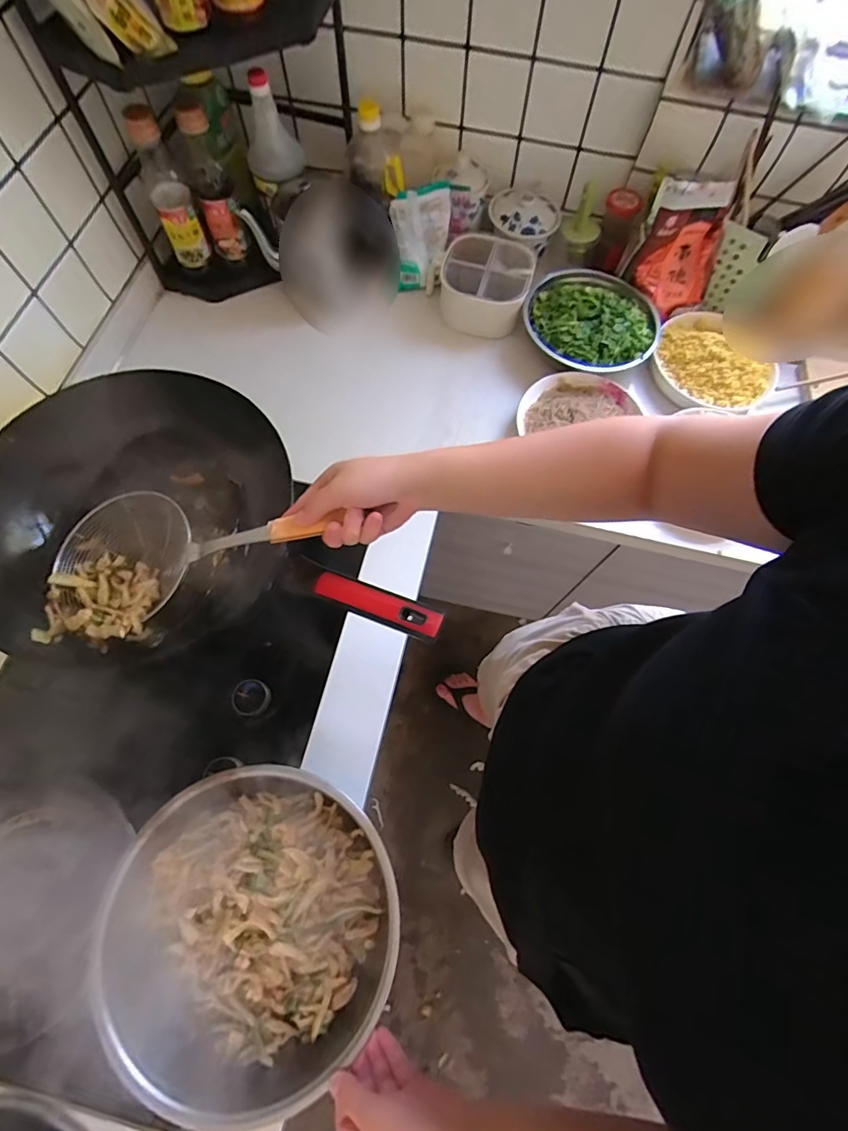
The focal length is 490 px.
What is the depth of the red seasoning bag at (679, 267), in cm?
76.7
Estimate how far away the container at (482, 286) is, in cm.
81.0
